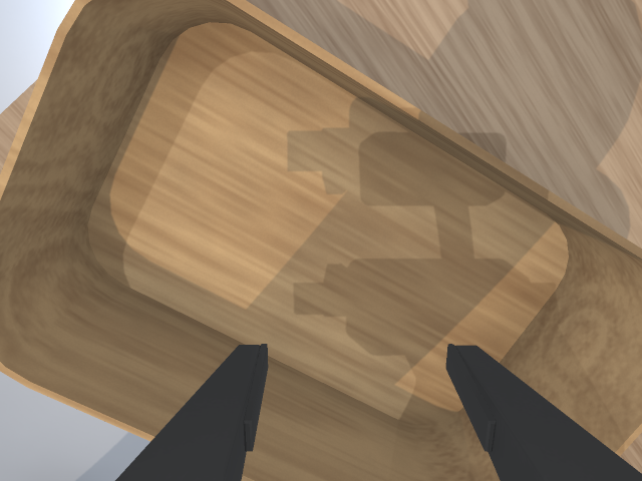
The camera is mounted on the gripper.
Prompt: what move, relative to the hand itself, reaches the point at (605, 186)
Response: Right by 128 millimetres, up by 20 millimetres and forward by 121 millimetres.

Prompt: which direction should the robot hand go, and how much, to face the point at (49, 363) straight on
Response: Left by 104 millimetres and down by 28 millimetres.

Prompt: The bin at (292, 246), left of the hand or right of it?
Response: Left.

Prompt: Sideways adjustment for the point at (316, 247)?
Response: Left by 11 millimetres.

Prompt: gripper pushed 200 millimetres where it points... still short of the point at (316, 247)? Answer yes or no.
Response: No.

Prompt: How far must the end effector move forward until its tips are level with the bin?
Response: 115 millimetres.

